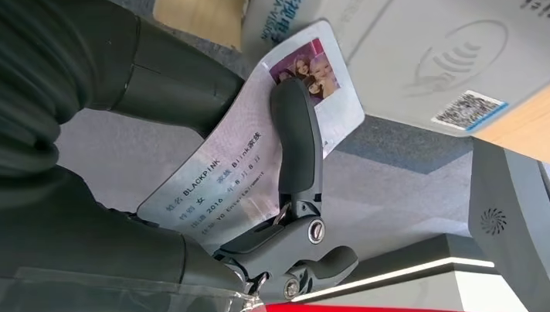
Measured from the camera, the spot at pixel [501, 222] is 106.8 cm away.
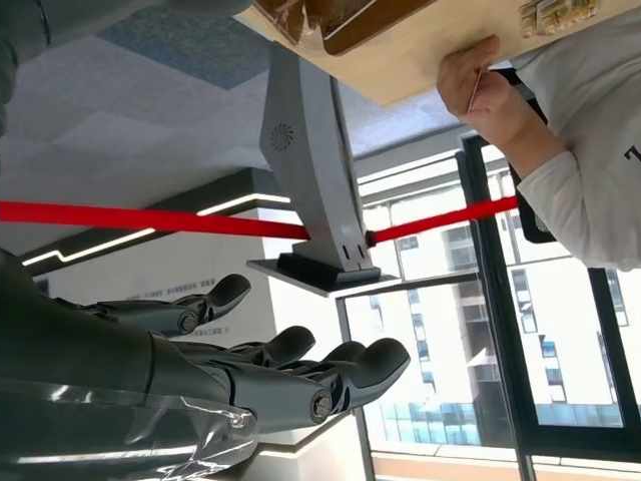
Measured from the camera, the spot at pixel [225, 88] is 210.9 cm away.
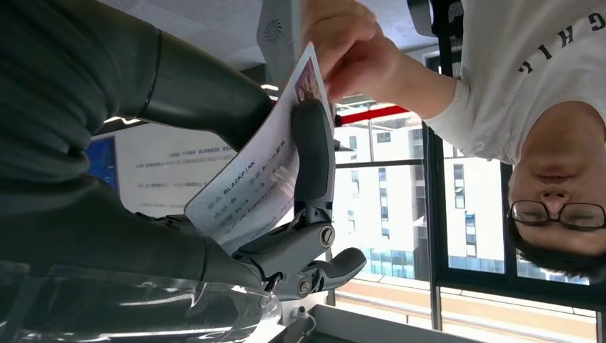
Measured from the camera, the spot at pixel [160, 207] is 432.1 cm away.
